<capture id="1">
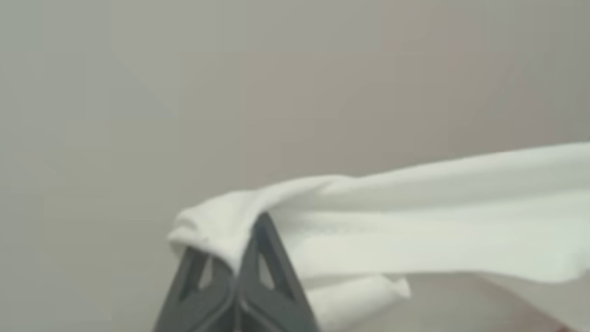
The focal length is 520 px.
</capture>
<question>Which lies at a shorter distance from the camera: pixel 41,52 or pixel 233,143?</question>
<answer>Pixel 41,52.</answer>
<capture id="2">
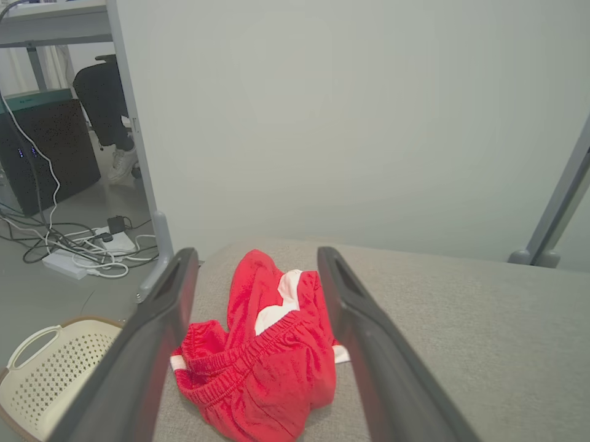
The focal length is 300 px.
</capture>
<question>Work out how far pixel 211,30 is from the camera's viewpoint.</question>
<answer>About 61.4 cm.</answer>
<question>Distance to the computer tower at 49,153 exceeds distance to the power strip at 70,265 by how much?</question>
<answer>About 38.3 cm.</answer>
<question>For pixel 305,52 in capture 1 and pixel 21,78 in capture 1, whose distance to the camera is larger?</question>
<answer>Pixel 305,52 in capture 1.</answer>
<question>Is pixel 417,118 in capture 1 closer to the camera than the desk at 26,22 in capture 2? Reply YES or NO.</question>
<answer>YES.</answer>
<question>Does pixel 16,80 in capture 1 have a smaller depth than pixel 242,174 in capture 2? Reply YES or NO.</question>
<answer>YES.</answer>
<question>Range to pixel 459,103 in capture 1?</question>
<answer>About 37.9 cm.</answer>
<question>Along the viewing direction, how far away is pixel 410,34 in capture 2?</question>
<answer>About 58.1 cm.</answer>
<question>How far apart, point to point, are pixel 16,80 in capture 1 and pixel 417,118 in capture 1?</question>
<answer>About 26.0 cm.</answer>
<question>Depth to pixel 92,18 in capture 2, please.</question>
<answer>About 63.5 cm.</answer>
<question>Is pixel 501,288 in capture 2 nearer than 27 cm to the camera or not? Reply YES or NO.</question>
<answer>NO.</answer>
